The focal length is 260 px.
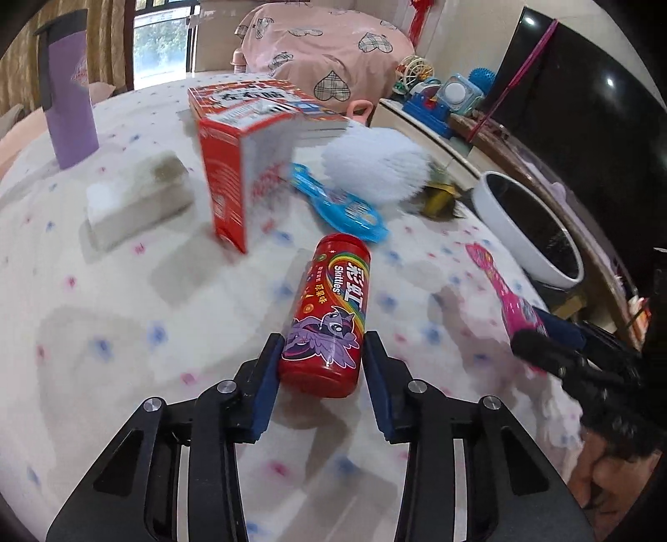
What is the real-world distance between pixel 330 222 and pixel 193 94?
26.3cm

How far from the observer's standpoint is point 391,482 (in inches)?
3.68

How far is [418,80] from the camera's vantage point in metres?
1.04

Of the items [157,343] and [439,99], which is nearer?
[157,343]

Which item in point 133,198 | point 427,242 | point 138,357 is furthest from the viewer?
point 427,242

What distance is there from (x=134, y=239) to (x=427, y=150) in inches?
46.59

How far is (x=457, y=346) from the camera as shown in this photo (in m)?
0.15

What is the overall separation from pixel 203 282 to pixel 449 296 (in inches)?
6.54

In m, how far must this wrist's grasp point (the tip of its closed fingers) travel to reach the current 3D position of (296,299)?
0.03

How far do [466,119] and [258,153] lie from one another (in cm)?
115.5

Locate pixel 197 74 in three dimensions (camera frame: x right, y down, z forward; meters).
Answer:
(-1.463, -2.371, 2.106)

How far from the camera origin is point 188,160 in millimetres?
198

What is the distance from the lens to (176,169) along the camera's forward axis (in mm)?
148

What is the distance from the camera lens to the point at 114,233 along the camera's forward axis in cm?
12.9

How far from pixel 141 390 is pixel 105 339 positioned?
0.04 meters

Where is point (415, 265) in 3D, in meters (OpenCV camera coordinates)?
(0.071, -0.007, 0.182)

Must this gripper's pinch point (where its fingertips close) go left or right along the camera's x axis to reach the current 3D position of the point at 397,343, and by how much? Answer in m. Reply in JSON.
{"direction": "right", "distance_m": 0.045}

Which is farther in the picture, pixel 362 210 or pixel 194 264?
pixel 362 210

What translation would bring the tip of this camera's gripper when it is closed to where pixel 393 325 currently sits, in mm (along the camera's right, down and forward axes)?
(44, -4, 18)

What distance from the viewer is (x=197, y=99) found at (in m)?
0.23

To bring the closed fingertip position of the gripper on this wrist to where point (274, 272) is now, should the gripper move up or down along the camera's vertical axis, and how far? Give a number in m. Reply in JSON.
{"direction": "up", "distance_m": 0.036}

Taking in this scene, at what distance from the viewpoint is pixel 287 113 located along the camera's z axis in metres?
0.11

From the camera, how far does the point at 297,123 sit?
0.12m

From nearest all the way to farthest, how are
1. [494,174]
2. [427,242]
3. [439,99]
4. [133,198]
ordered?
[133,198] → [427,242] → [494,174] → [439,99]

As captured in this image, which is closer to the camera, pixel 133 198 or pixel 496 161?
pixel 133 198

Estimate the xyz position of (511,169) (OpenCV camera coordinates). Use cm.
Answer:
(70.4, -38.6, 69.5)

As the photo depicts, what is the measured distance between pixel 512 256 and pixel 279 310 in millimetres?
239
